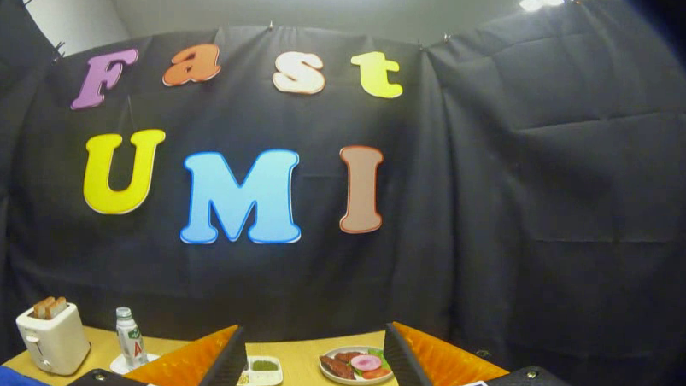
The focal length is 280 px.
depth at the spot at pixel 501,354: 26 in
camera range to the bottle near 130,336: 17 in
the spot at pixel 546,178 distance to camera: 27 in
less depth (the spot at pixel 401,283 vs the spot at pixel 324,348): The spot at pixel 324,348
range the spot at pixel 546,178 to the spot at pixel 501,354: 26 in
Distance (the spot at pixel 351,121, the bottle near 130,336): 40 in
